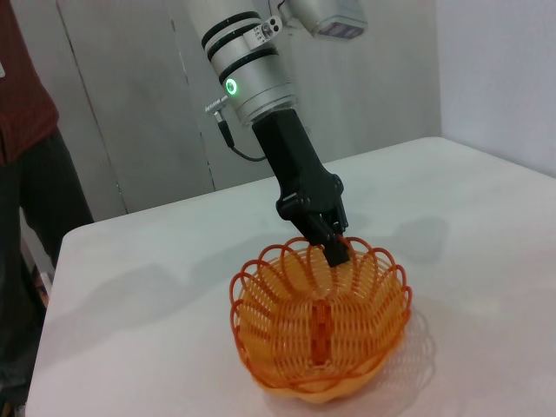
> Work out which of pixel (176,136) and pixel (418,172) is closer to the camera.
Pixel (418,172).
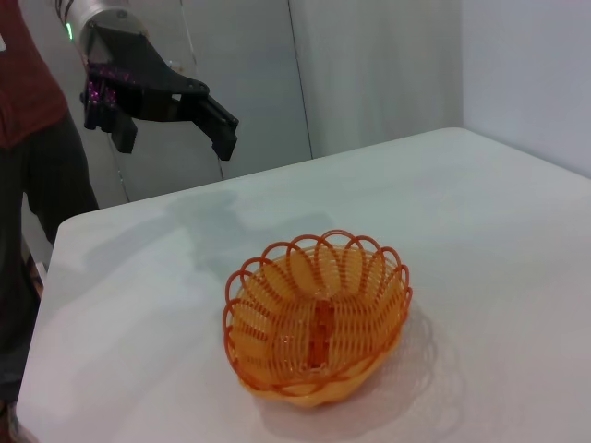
> Work out which of pixel (497,146) and pixel (90,330) is closer to the camera.
Pixel (90,330).
